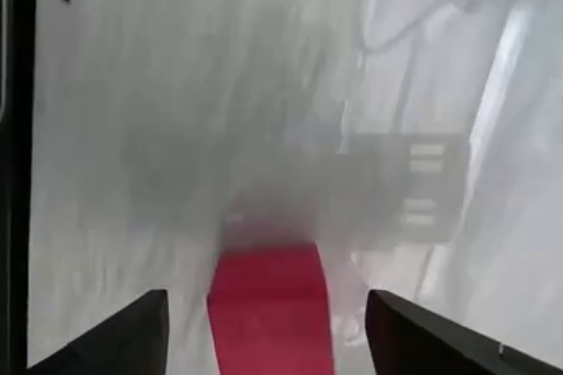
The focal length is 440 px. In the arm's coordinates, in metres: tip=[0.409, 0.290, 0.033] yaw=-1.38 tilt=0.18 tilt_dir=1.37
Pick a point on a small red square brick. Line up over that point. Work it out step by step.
Small red square brick: at (269, 316)
Going straight down, the gripper lands at: (267, 309)
Gap right in the picture ≈ 0.001 m
Gap up in the picture ≈ -0.001 m
Picture right, in the arm's axes = (cos(yaw), sin(yaw)) = (cos(-1.38), sin(-1.38)) = (0.190, -0.982)
Picture up, in the arm's axes = (-sin(yaw), cos(yaw)) = (0.982, 0.190)
Move = gap right * picture right + gap up * picture up = 0.001 * (0.190, -0.982) + (-0.001) * (0.982, 0.190) = (-0.001, -0.001) m
New position = tip + move = (0.409, 0.290) + (-0.001, -0.001) = (0.408, 0.289) m
Distance to move = sqrt((-0.001)^2 + (-0.001)^2) = 0.001 m
Lined up before the move (within 0.02 m)? 0.001 < 0.02, so yes
